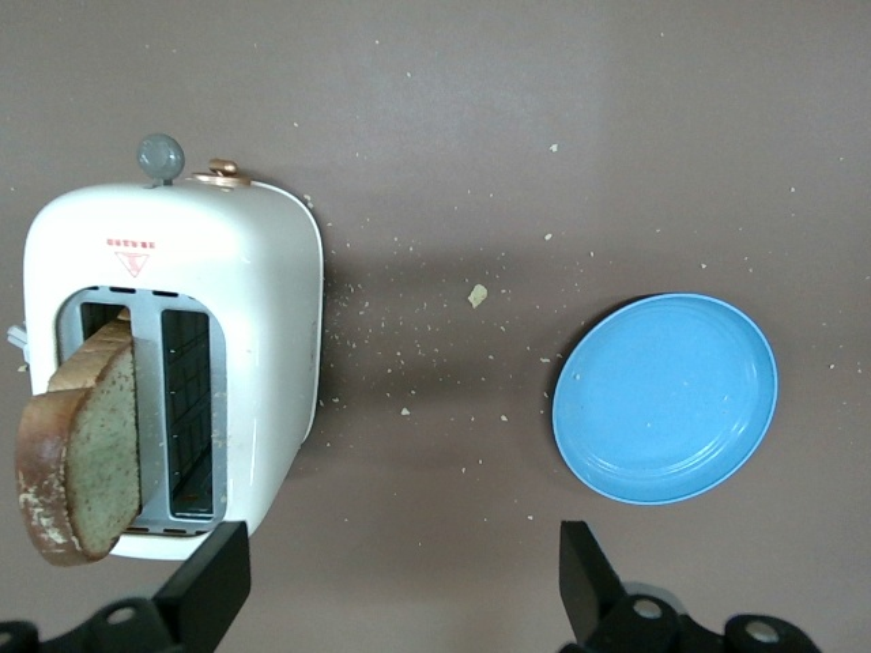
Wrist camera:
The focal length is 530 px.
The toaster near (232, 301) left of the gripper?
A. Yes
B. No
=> A
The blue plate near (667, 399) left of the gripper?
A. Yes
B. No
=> B
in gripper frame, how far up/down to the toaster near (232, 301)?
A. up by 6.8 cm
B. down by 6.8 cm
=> A
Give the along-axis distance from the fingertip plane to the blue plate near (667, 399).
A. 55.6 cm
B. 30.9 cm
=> B
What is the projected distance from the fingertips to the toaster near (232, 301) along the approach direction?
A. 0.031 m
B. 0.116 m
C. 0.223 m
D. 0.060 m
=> B
